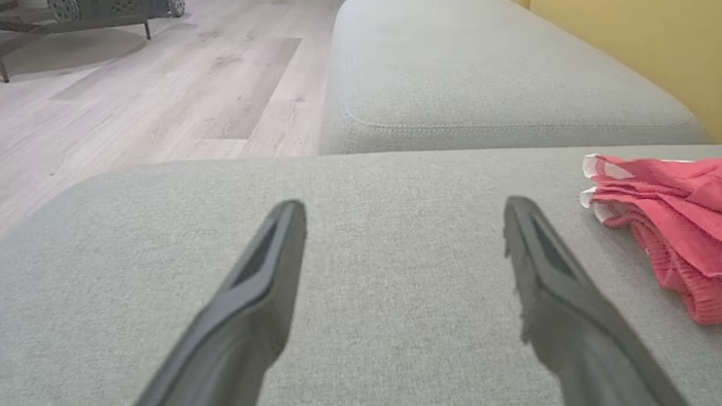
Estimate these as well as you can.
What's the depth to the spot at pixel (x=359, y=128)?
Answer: 68.8 cm
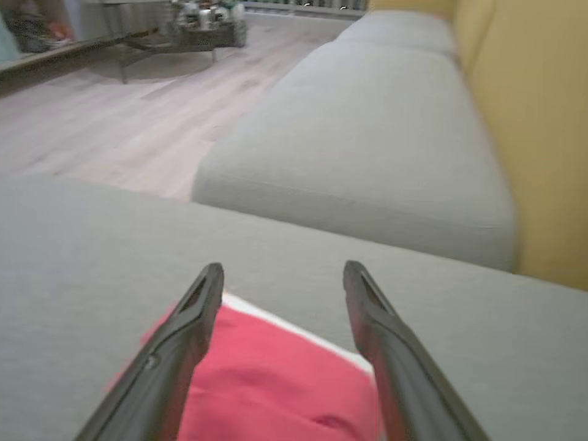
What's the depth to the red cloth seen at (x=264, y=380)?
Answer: 15.7 cm
